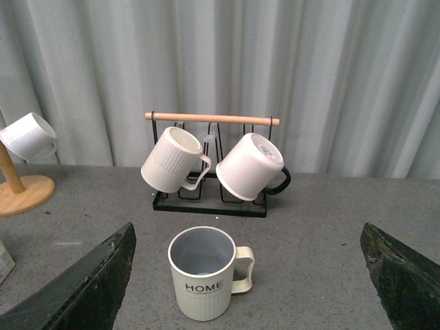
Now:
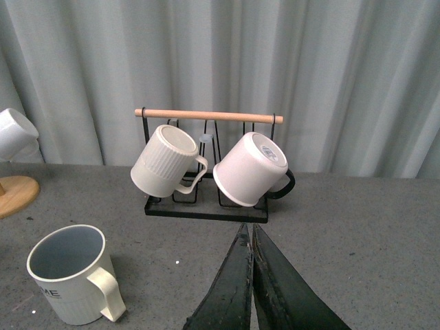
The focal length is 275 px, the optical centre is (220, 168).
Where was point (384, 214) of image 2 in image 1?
[375, 210]
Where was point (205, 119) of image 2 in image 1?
[209, 122]
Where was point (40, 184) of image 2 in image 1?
[56, 183]
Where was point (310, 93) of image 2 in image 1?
[305, 98]
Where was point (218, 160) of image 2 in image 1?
[220, 159]
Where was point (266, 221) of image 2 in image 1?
[265, 216]
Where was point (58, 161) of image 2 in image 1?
[72, 163]
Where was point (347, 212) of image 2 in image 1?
[340, 208]
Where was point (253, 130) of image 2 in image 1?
[252, 131]
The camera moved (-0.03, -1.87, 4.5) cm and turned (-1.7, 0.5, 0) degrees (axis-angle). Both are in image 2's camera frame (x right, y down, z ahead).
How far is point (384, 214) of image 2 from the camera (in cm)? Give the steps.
In image 1: (375, 210)
Lens distortion: small
With the camera's turn undone = (375, 210) rotated by (1.7, -0.5, 0) degrees = (371, 202)
Parallax in x = 371 - 384 = -13 px
Pixels from centre = 371 - 220 = 151 px
Depth = (focal length * move right - pixels from centre * move ahead) / parallax = (275 * (-0.03) - 151 * 4.5) / (-13) = (-8.25 - 679.5) / (-13) = -687.75 / (-13) = 52.9 cm
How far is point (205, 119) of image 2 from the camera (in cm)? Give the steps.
In image 1: (209, 122)
Lens distortion: small
With the camera's turn undone = (209, 122) rotated by (1.7, -0.5, 0) degrees = (207, 114)
Parallax in y = 114 - 119 = -5 px, too small to triangulate
Depth ≈ 47.1 cm
